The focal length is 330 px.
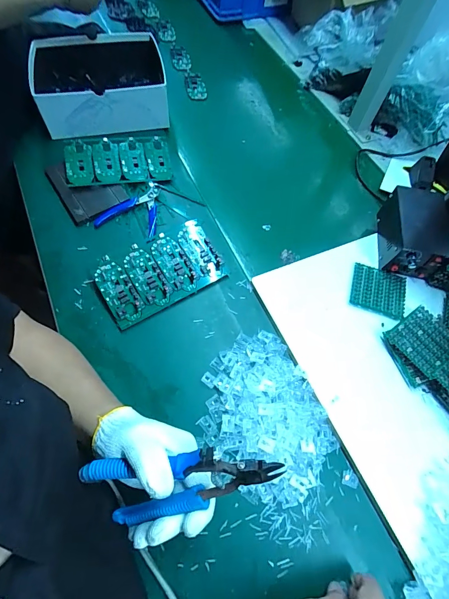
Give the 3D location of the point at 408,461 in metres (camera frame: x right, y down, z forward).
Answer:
(0.245, 0.215, 0.439)

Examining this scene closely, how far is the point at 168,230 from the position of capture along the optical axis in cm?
55.3

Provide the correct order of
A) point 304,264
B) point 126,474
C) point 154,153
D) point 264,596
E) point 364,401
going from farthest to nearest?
point 154,153, point 304,264, point 364,401, point 264,596, point 126,474

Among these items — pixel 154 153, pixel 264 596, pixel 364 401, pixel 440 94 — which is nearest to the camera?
pixel 264 596

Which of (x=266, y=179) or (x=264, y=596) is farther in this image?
(x=266, y=179)

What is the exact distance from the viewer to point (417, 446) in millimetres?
445

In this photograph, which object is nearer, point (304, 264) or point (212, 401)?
point (212, 401)

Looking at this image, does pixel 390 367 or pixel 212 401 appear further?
pixel 390 367

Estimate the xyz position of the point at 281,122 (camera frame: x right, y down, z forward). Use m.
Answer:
(0.142, -0.435, 0.814)

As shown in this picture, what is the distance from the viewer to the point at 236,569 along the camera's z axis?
370 mm

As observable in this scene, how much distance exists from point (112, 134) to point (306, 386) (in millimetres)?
560

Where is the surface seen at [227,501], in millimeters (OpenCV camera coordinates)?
(3, 241, 395)

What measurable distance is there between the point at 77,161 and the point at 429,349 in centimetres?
63.1

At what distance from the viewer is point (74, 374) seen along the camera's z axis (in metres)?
0.39

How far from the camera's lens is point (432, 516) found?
1.291ft

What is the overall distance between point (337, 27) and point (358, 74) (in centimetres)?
11.1

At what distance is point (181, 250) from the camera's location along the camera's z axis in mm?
520

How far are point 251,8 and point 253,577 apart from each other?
1.40 m

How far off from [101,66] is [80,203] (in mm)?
315

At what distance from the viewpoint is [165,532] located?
12.22 inches

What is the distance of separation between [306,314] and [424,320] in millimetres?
174

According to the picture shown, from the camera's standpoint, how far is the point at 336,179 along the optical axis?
911 millimetres

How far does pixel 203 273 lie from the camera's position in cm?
51.4
